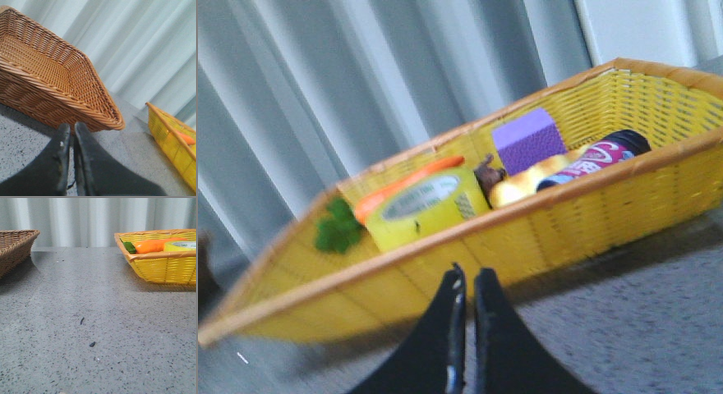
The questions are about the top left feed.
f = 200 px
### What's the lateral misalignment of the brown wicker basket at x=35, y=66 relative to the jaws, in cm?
The TCP must translate sideways to align with the brown wicker basket at x=35, y=66, by 7.0 centimeters to the left.

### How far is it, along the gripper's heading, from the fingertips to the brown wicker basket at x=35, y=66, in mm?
Projected onto the approach axis, the distance from the fingertips to the brown wicker basket at x=35, y=66 comes to 301 millimeters.

